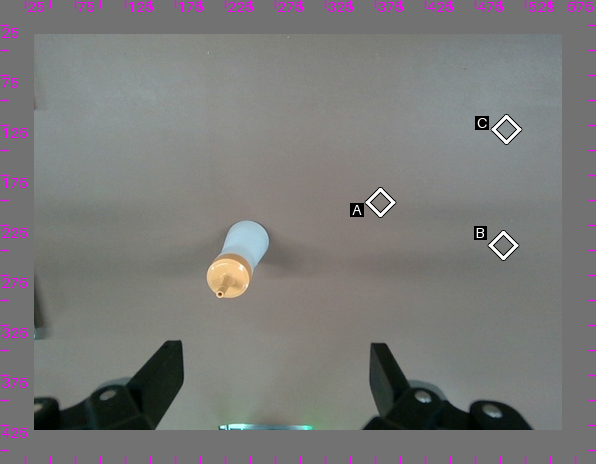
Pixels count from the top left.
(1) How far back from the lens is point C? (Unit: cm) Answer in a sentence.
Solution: Measured from the camera, point C is 48.1 cm away.
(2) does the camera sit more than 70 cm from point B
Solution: no
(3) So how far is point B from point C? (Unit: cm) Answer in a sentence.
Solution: distance from point B to point C is roughly 18.8 cm
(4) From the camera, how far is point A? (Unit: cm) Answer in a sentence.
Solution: Along the camera's viewing axis, point A is 51.5 cm out.
